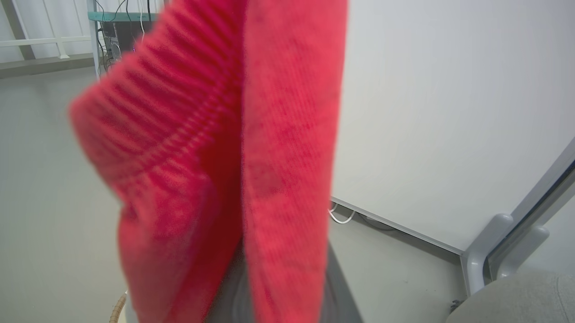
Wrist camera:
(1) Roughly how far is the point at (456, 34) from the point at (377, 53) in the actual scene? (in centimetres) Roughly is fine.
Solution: 15
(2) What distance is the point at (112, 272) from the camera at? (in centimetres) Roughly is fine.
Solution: 54
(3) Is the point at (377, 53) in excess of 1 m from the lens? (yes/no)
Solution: no
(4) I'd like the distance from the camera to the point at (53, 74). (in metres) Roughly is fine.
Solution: 1.74
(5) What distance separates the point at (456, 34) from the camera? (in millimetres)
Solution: 426
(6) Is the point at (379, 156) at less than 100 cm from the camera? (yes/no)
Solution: yes
